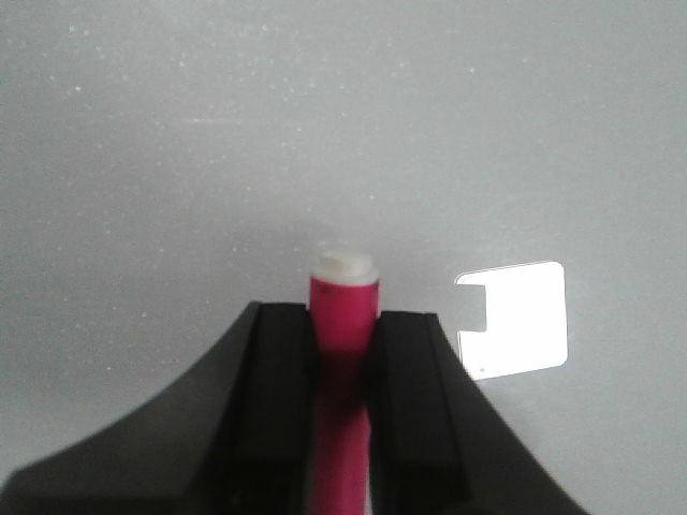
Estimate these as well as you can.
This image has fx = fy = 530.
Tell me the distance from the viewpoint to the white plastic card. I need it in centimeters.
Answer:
17.5
